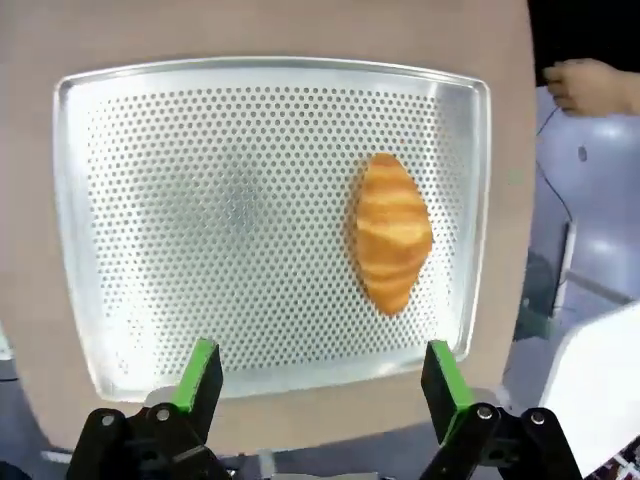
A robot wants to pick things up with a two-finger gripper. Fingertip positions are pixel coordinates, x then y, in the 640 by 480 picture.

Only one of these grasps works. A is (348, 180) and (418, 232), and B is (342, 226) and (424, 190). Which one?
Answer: B

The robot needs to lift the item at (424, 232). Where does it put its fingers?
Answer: [[341, 242], [432, 212]]

